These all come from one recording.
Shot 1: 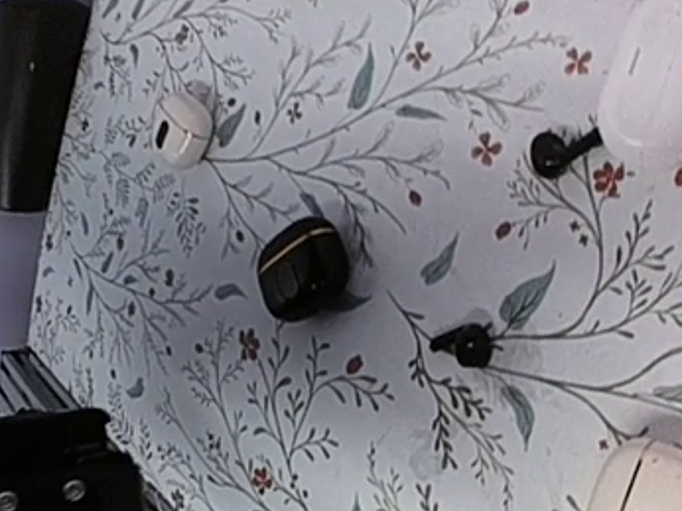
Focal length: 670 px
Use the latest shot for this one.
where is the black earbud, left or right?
Right
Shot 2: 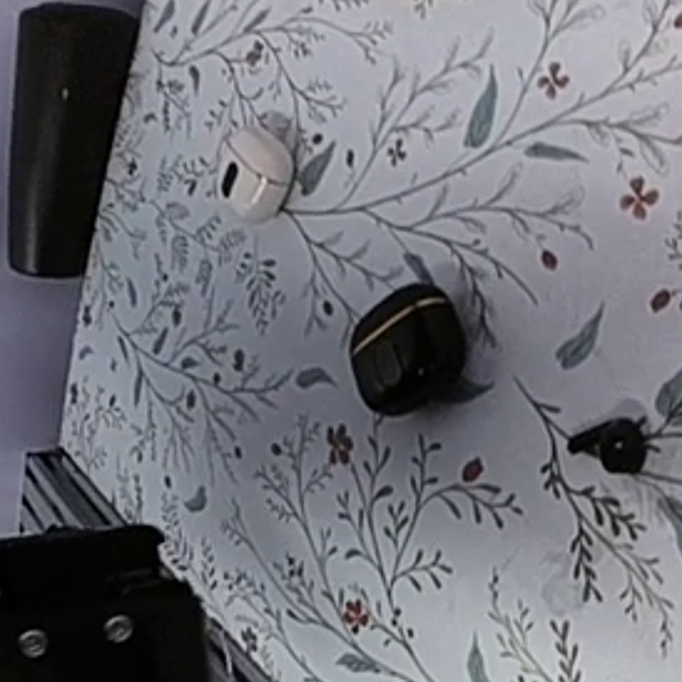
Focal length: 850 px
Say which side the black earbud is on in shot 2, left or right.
Right
